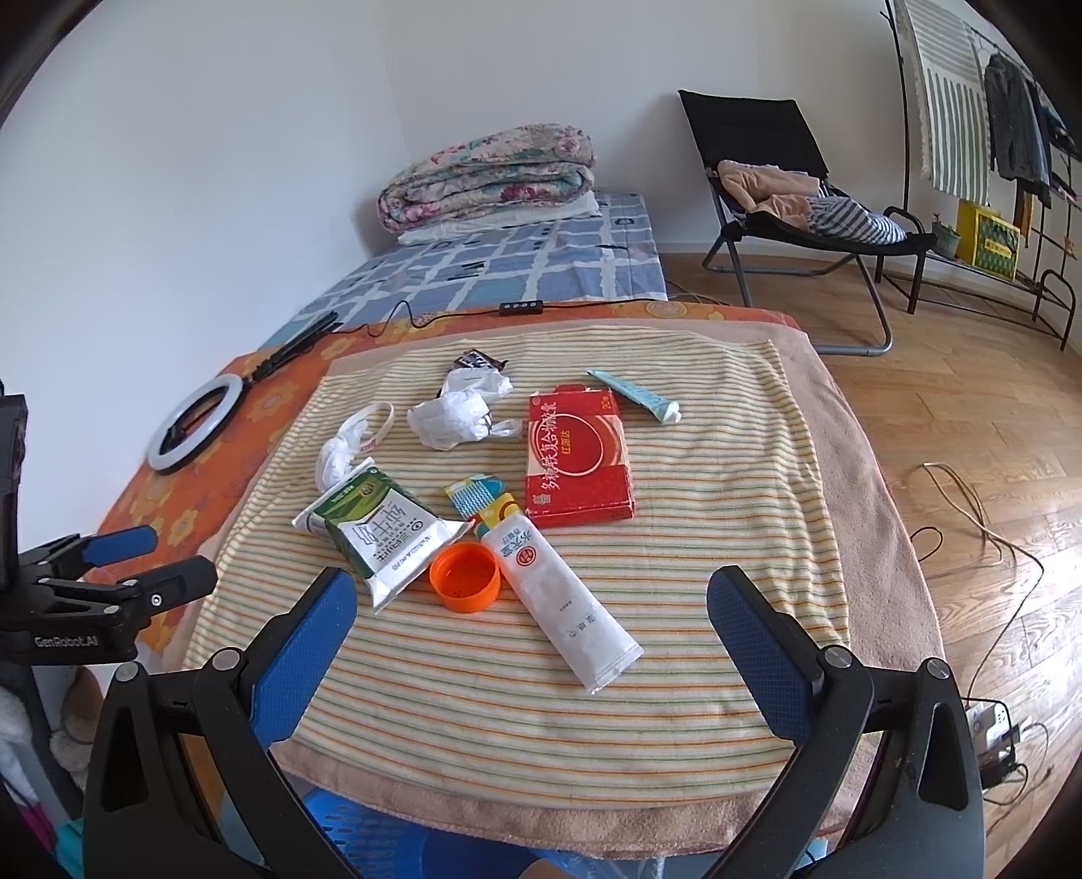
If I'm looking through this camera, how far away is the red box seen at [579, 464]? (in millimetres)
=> 315 mm
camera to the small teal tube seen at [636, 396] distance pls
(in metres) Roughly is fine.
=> 0.37 m
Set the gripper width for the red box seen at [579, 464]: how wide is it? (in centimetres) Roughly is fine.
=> 8 cm
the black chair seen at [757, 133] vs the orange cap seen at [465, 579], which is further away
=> The black chair
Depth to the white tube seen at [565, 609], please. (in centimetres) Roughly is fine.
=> 24 cm
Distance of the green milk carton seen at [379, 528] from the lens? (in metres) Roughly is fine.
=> 0.30 m
